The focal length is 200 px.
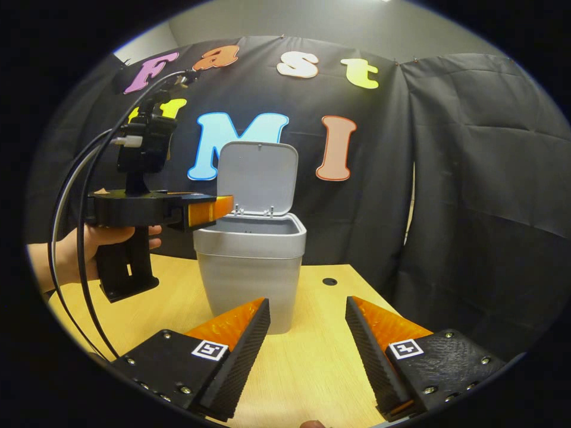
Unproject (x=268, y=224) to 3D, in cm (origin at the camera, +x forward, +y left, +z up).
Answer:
(50.0, 4.5, -3.1)

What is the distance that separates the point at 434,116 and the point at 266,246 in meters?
0.872

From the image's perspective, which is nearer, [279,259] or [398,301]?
[279,259]

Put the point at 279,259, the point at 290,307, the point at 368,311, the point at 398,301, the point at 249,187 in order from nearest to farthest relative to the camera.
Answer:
the point at 368,311, the point at 279,259, the point at 290,307, the point at 249,187, the point at 398,301

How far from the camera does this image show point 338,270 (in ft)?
2.313

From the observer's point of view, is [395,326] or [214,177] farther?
[214,177]

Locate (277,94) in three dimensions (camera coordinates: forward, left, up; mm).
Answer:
(611, 49, 537)

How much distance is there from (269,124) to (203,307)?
2.259 ft

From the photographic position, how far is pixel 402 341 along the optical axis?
0.063 metres

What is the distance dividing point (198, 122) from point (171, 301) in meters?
0.683

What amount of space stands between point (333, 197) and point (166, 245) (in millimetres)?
740

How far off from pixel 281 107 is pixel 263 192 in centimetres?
42.7

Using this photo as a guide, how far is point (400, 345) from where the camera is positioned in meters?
0.054

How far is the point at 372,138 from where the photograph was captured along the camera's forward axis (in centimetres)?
70.1

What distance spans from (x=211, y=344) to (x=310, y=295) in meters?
0.501

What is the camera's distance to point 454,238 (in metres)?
0.489

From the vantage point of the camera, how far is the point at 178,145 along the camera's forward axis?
0.599 metres

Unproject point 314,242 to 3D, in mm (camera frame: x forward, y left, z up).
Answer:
(781, -123, -138)

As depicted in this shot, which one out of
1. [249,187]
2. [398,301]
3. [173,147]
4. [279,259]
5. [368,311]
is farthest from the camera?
[398,301]

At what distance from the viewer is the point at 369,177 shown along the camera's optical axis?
744 millimetres

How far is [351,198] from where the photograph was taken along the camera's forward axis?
2.498 ft

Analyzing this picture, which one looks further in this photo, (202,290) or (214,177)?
(214,177)

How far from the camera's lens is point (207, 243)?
0.272m
